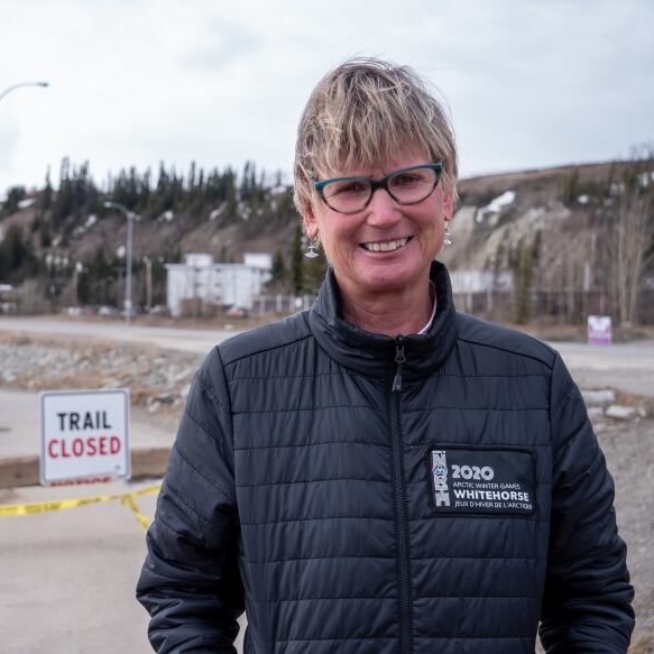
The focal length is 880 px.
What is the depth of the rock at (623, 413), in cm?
998.4
